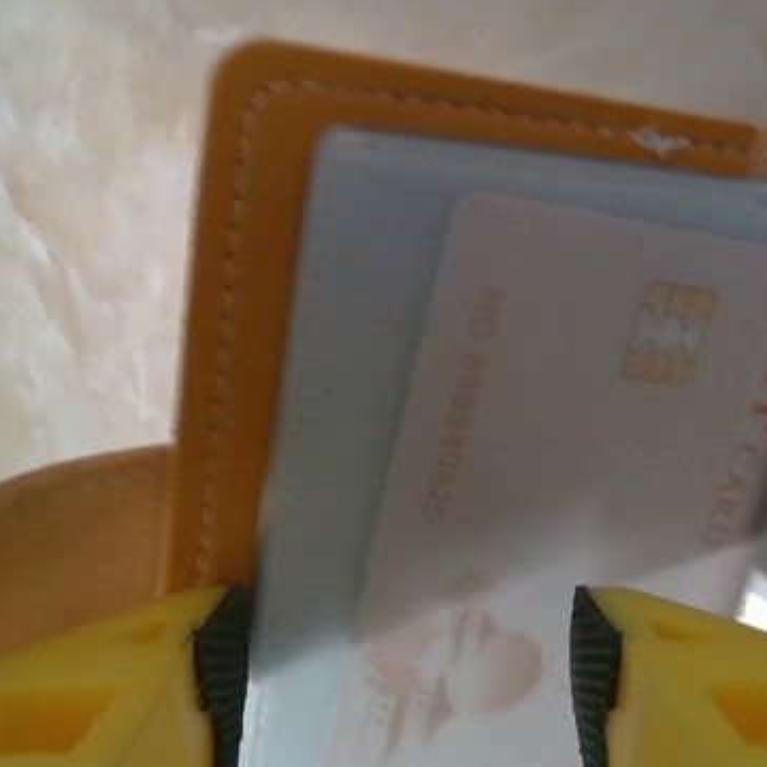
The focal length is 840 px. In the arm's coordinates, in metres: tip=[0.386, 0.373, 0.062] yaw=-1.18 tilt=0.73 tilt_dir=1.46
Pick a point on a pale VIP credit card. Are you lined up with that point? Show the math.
Pale VIP credit card: at (614, 367)
Going straight down, the gripper lands at: (410, 628)
Gap right in the image ≈ 0.018 m
Gap up in the image ≈ 0.030 m
Image right, in the arm's axes = (cos(yaw), sin(yaw)) = (cos(-1.18), sin(-1.18)) = (0.381, -0.925)
Image up, in the arm's axes = (-sin(yaw), cos(yaw)) = (0.925, 0.381)
Move = gap right * image right + gap up * image up = 0.018 * (0.381, -0.925) + 0.030 * (0.925, 0.381) = (0.035, -0.005) m
Goal = tip + move = (0.386, 0.373) + (0.035, -0.005) = (0.421, 0.368) m
Distance to move = sqrt(0.035^2 + (-0.005)^2) = 0.035 m
Lined up (within 0.02 m)? 0.035 >= 0.02, so no
